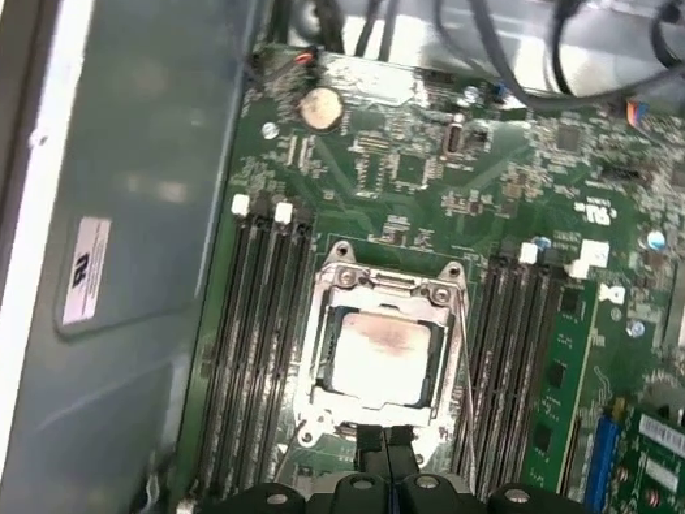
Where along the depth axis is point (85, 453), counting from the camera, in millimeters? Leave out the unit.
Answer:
173
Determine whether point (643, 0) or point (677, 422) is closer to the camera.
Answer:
point (677, 422)
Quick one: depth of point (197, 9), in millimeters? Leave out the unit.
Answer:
190
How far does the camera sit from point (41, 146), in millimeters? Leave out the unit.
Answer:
109
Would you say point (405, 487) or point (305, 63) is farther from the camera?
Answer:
point (305, 63)
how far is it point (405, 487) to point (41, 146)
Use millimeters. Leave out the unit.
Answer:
107
